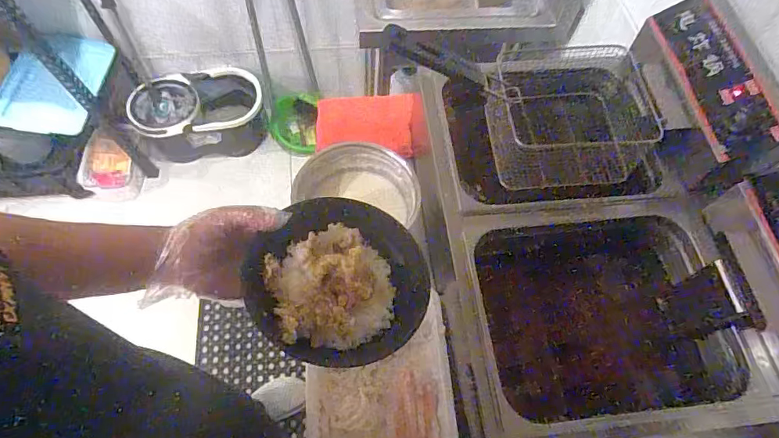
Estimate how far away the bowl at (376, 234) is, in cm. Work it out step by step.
Edges: (242, 281), (430, 281)
Real size ≈ 20.0 cm
Size in the image = 430 − 242 = 188 px
Focal length ≈ 460 px
Depth = focal length × real size / size in the image = 460 × 20.0 / 188 = 48.9 cm
